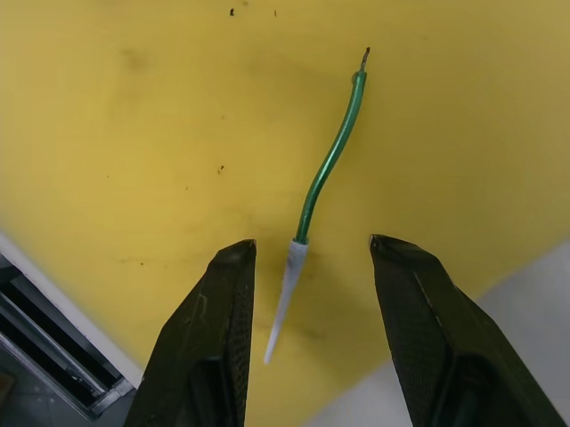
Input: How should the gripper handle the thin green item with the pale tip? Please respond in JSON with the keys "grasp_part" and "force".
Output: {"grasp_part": "the middle of the green section", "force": "gentle"}
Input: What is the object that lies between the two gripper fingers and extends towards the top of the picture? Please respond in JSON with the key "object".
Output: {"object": "a thin, slightly bent green wire-like item with a pale, tapered end"}
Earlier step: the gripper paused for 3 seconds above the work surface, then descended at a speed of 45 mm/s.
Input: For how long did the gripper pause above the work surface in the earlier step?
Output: The gripper paused for 3 seconds.
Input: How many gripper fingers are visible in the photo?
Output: Two gripper fingers are visible.
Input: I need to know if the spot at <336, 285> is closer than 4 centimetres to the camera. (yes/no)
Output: no
